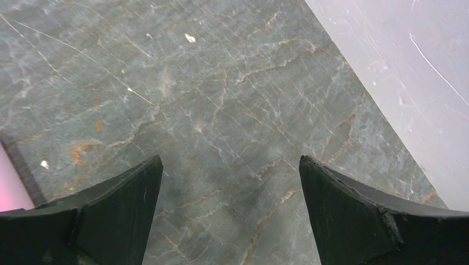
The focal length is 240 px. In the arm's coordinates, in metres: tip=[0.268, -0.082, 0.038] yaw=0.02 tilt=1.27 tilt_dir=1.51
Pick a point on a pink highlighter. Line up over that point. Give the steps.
Pink highlighter: at (15, 200)
Spot straight below the gripper: (220, 170)
Gap right in the image ≈ -0.122 m
Gap up in the image ≈ -0.026 m
Image right, in the arm's axes = (cos(yaw), sin(yaw)) = (cos(0.02), sin(0.02)) = (1.000, 0.020)
Image up, in the arm's axes = (-sin(yaw), cos(yaw)) = (-0.020, 1.000)
Move = gap right × image right + gap up × image up = -0.122 × (1.000, 0.020) + (-0.026) × (-0.020, 1.000) = (-0.121, -0.028) m
Target = tip + move = (0.268, -0.082) + (-0.121, -0.028) = (0.147, -0.110) m
Length of the move = √((-0.121)² + (-0.028)²) = 0.124 m
Already lined up (within 0.02 m)? 0.124 ≥ 0.02, so no
